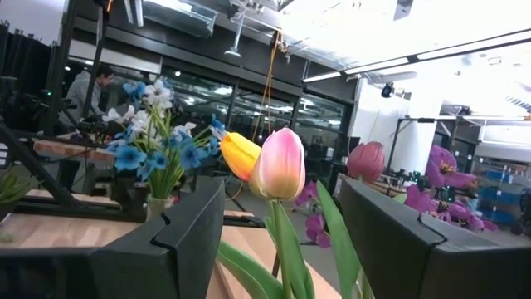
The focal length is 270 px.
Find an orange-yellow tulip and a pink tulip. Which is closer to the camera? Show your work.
Orange-yellow tulip: at (241, 150), depth ≈ 23.4 cm
Pink tulip: at (277, 178), depth ≈ 16.7 cm
Comparison: 16.7 < 23.4
Answer: pink tulip
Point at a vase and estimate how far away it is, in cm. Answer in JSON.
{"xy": [159, 203], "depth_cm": 47.5}
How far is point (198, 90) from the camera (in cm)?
479.0
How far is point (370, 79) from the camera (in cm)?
460.4
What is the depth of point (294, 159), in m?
0.171
